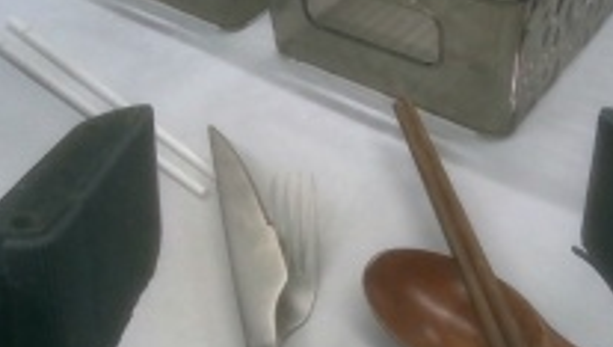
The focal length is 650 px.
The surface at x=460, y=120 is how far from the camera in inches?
12.2 inches
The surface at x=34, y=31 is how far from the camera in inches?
17.1 inches
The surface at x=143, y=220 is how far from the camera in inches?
3.6 inches
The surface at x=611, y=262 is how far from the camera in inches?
3.8 inches
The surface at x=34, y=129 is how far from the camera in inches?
14.0 inches
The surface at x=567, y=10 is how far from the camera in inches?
11.7 inches
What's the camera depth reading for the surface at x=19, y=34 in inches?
17.0 inches
